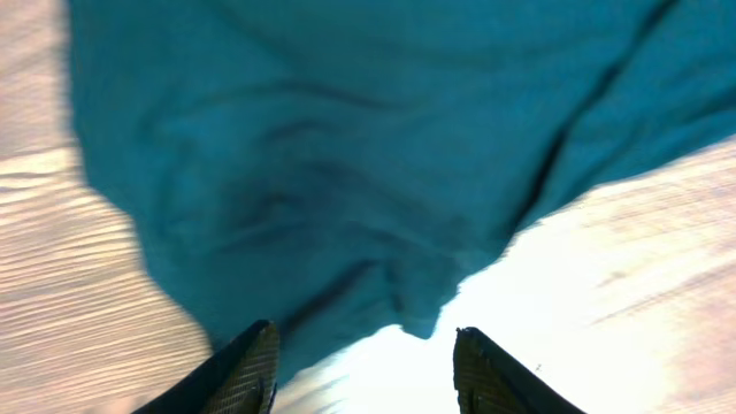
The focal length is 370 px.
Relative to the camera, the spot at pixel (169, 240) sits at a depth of 21.6 centimetres.
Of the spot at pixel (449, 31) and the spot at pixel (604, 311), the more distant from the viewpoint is the spot at pixel (604, 311).
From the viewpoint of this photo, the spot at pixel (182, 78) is 19.5 centimetres away.
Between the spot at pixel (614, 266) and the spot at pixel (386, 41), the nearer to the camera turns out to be the spot at pixel (386, 41).
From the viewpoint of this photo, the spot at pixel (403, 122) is 20.7 centimetres away.
